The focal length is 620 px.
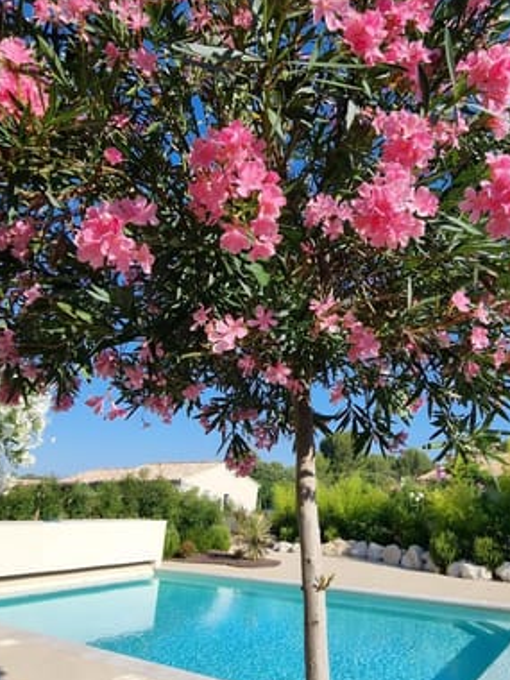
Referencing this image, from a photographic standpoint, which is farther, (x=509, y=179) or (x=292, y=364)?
(x=292, y=364)

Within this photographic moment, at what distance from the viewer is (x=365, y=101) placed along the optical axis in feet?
7.69

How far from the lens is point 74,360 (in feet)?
9.15

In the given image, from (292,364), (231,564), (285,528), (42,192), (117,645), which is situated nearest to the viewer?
(42,192)

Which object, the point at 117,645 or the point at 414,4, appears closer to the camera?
the point at 414,4

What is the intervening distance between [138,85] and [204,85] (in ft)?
0.96

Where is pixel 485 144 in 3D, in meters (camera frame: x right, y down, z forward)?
(0.93, -0.79, 2.34)

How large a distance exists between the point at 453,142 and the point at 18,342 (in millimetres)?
1935

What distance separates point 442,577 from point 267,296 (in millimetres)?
14051

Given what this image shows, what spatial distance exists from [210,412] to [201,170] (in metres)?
1.91

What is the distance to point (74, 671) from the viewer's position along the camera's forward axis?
22.0ft

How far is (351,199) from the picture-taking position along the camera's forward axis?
240 centimetres

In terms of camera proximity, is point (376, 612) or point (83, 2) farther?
point (376, 612)

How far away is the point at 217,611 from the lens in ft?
42.6

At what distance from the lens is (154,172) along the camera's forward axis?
2.41 meters

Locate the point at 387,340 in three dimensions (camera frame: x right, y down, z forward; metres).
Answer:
(0.57, 0.00, 2.62)

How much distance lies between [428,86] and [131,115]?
116 cm

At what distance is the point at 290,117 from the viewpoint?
2.39 meters

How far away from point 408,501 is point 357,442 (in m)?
15.4

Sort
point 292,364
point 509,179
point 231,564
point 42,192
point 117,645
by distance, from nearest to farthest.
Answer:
point 509,179, point 42,192, point 292,364, point 117,645, point 231,564

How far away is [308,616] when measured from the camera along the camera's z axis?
108 inches

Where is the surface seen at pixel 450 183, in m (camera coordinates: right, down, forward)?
(0.78, -0.63, 2.36)

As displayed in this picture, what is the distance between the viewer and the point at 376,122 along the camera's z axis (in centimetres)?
212
